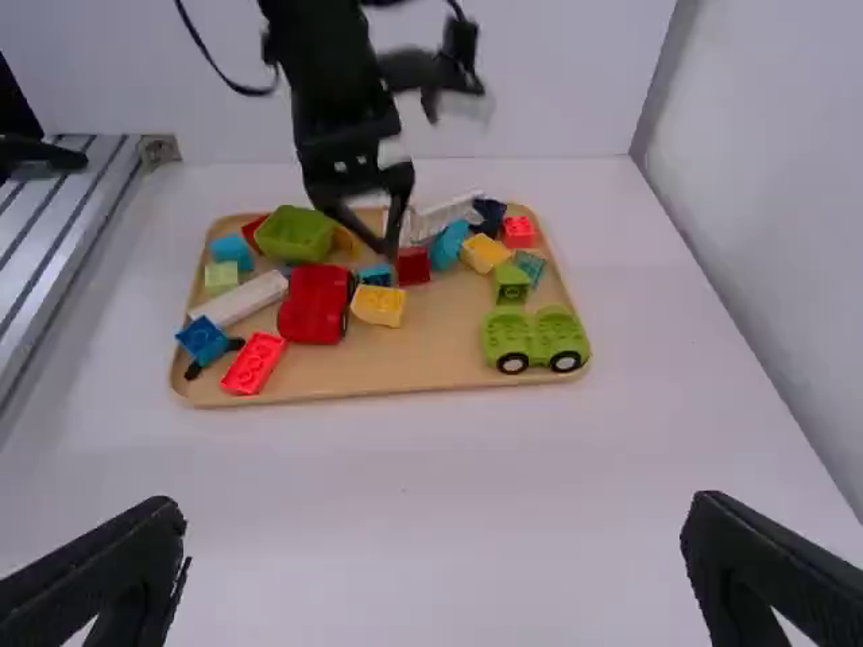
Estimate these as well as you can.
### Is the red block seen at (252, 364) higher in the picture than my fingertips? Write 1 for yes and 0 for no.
1

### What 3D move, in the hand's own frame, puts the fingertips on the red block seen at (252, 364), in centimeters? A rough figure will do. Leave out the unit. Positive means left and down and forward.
[+16, +16, +33]

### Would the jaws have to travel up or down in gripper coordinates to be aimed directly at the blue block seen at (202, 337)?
down

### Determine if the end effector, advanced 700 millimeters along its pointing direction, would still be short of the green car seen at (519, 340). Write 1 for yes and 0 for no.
0

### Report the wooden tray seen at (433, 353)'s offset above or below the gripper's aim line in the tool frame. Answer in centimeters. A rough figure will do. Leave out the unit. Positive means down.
+16

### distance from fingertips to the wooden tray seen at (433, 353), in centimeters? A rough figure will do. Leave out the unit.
40

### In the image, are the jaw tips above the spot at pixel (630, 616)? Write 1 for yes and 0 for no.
1

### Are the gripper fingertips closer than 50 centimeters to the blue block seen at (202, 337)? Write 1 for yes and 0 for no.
1

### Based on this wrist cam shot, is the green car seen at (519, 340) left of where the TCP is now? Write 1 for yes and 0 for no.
0

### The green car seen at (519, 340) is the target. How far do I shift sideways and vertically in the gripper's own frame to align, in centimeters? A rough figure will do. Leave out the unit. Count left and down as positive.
[-8, +14]

